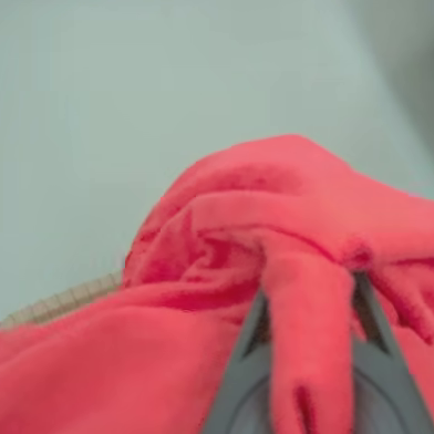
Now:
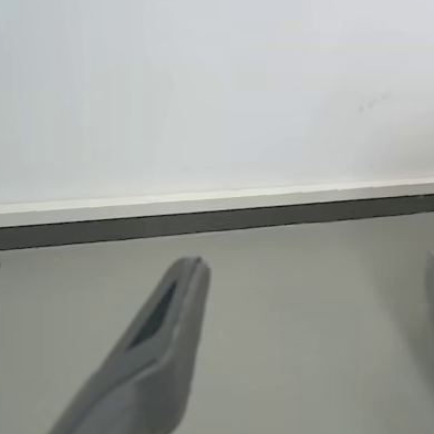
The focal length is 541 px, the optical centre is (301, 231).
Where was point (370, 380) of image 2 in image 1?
[339, 115]
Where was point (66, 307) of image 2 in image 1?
out of view
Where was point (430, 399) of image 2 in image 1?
[408, 135]
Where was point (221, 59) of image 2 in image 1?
out of view
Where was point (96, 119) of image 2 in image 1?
out of view
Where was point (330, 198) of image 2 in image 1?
out of view
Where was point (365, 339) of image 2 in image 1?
[334, 68]
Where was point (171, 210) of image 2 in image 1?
out of view
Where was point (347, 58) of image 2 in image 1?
out of view
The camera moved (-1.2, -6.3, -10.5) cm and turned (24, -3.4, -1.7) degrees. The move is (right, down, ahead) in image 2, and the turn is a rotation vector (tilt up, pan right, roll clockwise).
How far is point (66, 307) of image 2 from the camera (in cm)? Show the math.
Match in image 1: out of view, so can't triangulate
Depth by eye ≈ 63.6 cm
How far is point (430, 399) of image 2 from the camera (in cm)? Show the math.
Match in image 1: (408, 135)
Lens distortion: small
Corrected for the turn = (408, 135) rotated by (-24, 3.4, 1.7) degrees = (444, 369)
Parallax in y = 369 - 399 = -30 px
Pixels from centre = 369 - 231 = 138 px
Depth = (focal length * move down - pixels from centre * move ahead) / parallax = (541 * (-6.3) - 138 * (-10.5)) / (-30) = (-3408.3 - (-1449)) / (-30) = -1959.3 / (-30) = 65.3 cm
